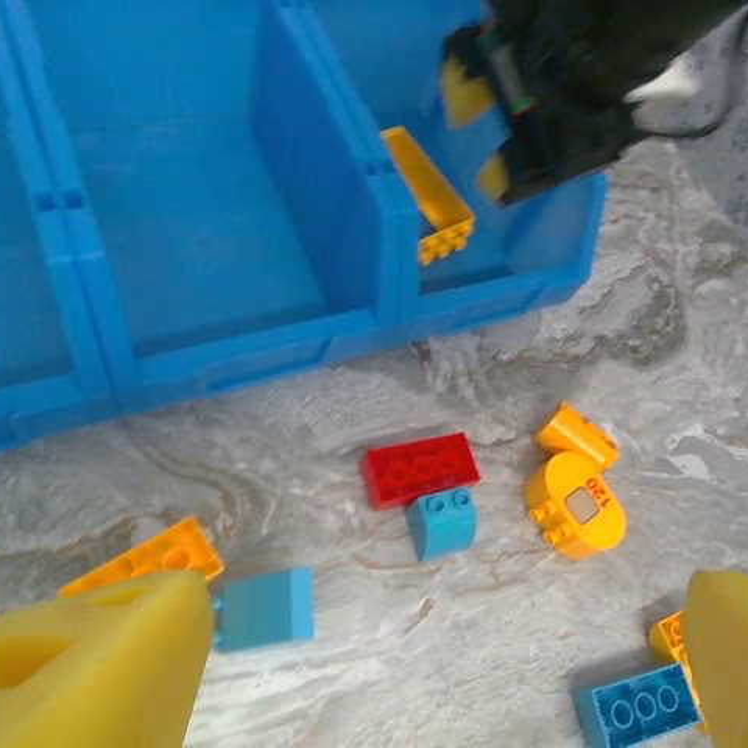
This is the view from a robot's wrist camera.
Prompt: With a horizontal ruler's zero at the left edge of the photo, which has the larger reading, the light blue lego located at 265,608 or the studded blue brick located at 441,518?
Response: the studded blue brick

Prompt: Suppose the light blue lego located at 265,608 and the studded blue brick located at 441,518 switched positions. On which side of the light blue lego located at 265,608 would the studded blue brick located at 441,518 then be, left or right?
Response: left

